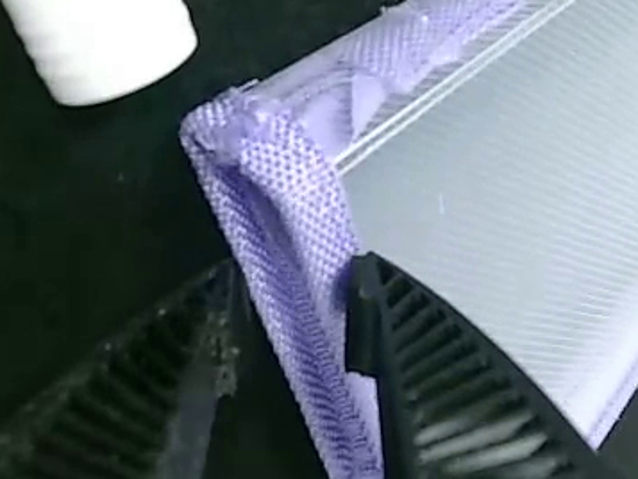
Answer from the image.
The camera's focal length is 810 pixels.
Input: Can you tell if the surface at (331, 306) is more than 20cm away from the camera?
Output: No.
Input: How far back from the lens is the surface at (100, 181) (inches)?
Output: 4.7in or so.
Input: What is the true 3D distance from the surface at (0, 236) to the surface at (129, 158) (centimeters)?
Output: Approximately 2.2cm.
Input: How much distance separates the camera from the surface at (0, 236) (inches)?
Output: Maybe 4.4in.
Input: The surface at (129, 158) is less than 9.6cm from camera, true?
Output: No.
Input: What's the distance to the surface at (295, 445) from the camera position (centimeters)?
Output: Looks like 16.1cm.
